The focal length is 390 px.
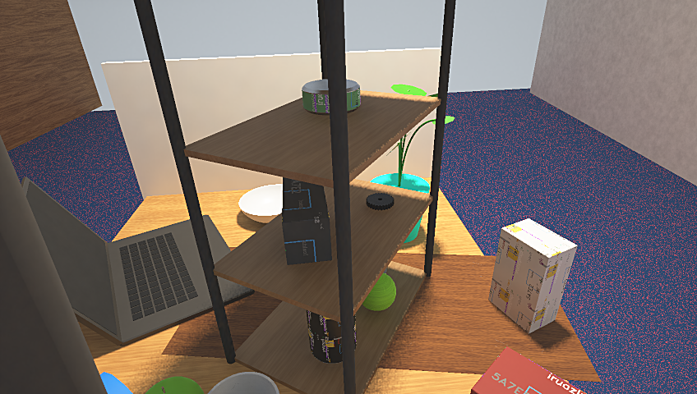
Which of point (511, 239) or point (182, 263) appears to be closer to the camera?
point (511, 239)

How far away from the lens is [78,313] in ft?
1.926

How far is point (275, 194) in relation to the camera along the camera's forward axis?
3.492 feet

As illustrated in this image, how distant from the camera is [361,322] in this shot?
2.192 ft

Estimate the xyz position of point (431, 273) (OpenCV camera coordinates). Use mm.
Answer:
(169, 155, 788)

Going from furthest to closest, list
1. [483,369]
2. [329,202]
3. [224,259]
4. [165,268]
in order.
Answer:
[165,268]
[329,202]
[483,369]
[224,259]

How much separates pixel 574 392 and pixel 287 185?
0.454 m

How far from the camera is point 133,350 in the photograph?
2.101 ft

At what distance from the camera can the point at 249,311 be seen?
710 millimetres

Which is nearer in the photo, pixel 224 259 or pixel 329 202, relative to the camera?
pixel 224 259

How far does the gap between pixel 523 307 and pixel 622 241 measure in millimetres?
1831

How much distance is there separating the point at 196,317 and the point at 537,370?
0.551 metres

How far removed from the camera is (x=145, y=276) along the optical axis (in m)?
0.789

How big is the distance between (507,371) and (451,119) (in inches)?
17.13

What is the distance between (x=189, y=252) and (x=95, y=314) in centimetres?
24.6

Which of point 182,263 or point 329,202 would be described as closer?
point 329,202

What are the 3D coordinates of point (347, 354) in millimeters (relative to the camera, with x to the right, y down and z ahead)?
(-1, 185, 457)

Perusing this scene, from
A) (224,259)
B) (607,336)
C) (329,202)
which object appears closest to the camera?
(224,259)

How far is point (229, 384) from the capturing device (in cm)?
46.0

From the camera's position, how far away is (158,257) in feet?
2.764

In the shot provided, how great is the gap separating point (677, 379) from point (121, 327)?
1714 mm

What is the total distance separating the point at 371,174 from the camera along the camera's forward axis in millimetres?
1163

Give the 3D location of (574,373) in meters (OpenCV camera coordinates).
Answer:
(0.336, 0.262, 0.579)
